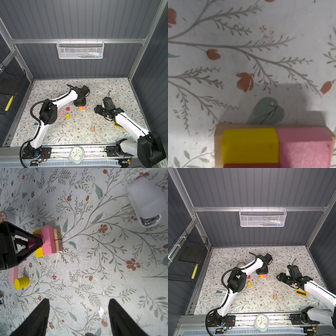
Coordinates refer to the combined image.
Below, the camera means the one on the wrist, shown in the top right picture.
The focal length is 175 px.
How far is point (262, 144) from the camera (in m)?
0.092
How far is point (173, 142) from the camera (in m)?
0.121
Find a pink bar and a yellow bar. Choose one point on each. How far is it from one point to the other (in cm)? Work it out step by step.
Pink bar: at (306, 157), depth ~ 9.5 cm
Yellow bar: at (249, 146), depth ~ 9.1 cm
Offset in the image plane ~ 3.1 cm
Depth offset = 9.5 - 9.1 = 0.4 cm
Distance = sqrt(offset in the image plane**2 + depth offset**2) = sqrt(3.1**2 + 0.4**2) = 3.1 cm
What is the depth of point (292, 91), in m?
0.114
